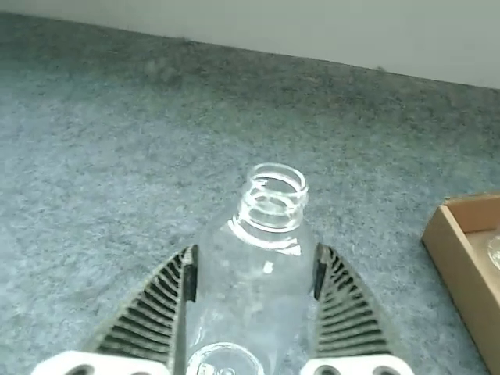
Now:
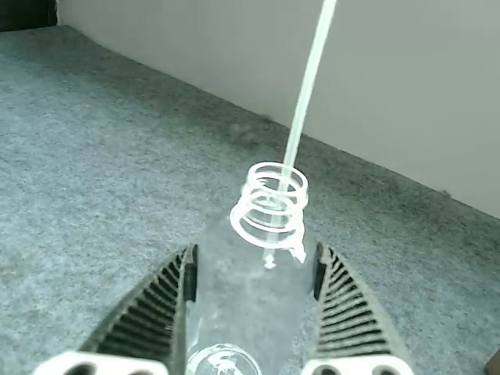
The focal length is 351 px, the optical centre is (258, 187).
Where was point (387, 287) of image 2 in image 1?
[329, 191]
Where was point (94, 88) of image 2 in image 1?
out of view
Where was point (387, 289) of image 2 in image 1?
[329, 193]
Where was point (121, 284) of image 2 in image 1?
[85, 269]
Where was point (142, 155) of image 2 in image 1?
[65, 130]
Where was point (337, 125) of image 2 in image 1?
[258, 28]
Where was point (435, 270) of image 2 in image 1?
[373, 158]
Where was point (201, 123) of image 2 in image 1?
[116, 71]
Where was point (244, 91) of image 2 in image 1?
[152, 15]
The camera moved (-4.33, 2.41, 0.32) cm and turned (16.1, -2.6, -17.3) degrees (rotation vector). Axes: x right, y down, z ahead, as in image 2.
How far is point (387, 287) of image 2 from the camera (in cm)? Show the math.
Same point in image 1: (329, 191)
Lens distortion: small
Corrected for the turn = (329, 191) rotated by (-16.1, 2.6, 17.3) degrees = (330, 317)
Parallax in x = 330 − 387 = -57 px
Pixels from centre = 330 − 258 = 72 px
Depth = (focal length × move right − pixels from centre × move ahead) ÷ parallax = (351 × (-4.33) − 72 × 0.32) ÷ (-57) = (-1519.83 − 23.04) ÷ (-57) = -1542.87 ÷ (-57) = 27.1 cm
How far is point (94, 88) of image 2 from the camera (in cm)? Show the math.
Same point in image 1: out of view, so can't triangulate
Estimated depth ≈ 46.7 cm
